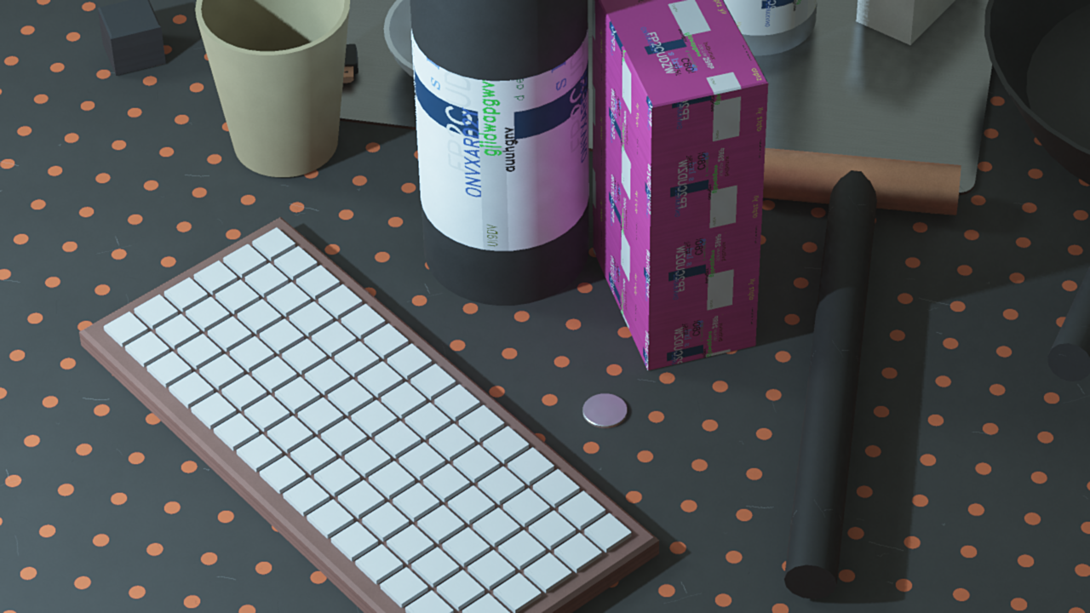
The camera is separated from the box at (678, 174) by 1.51 metres.
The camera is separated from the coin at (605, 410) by 1.58 metres.
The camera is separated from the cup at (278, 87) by 1.65 metres.
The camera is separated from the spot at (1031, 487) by 1.54 metres.
